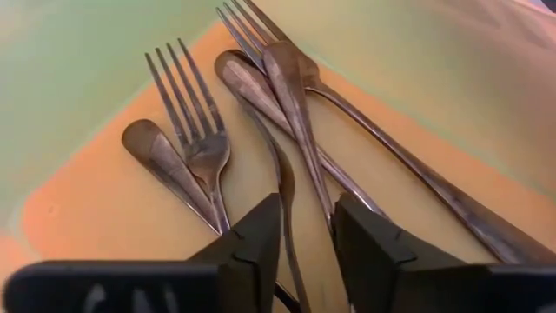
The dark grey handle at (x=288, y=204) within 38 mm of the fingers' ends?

yes

